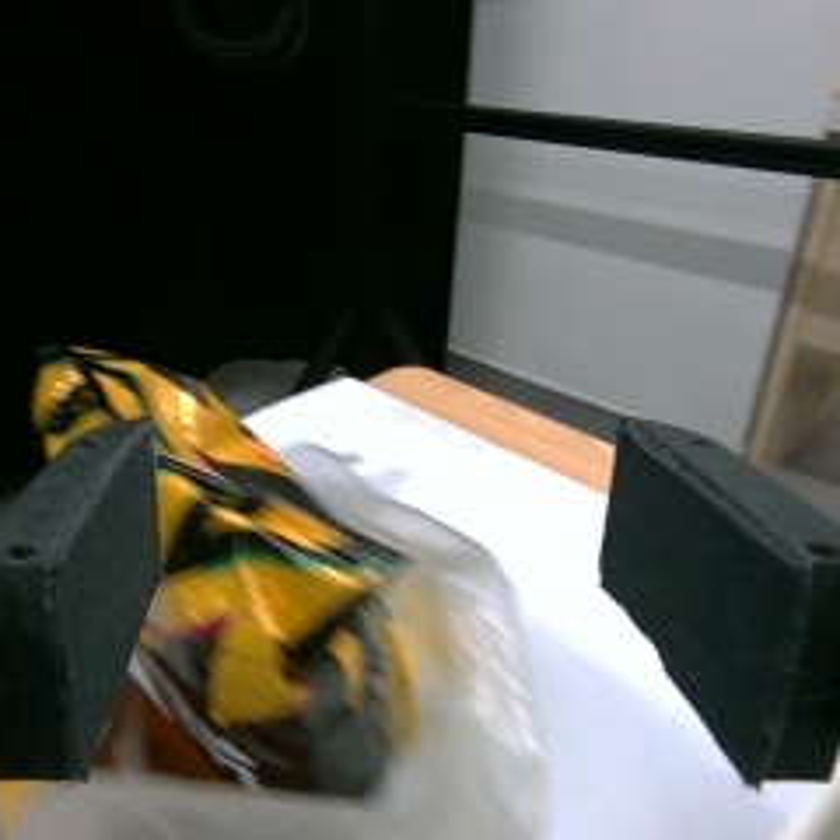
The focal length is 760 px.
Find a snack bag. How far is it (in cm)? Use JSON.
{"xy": [274, 673], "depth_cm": 17.5}
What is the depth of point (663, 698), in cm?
34.7
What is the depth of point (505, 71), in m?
1.481
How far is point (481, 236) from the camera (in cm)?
167.3
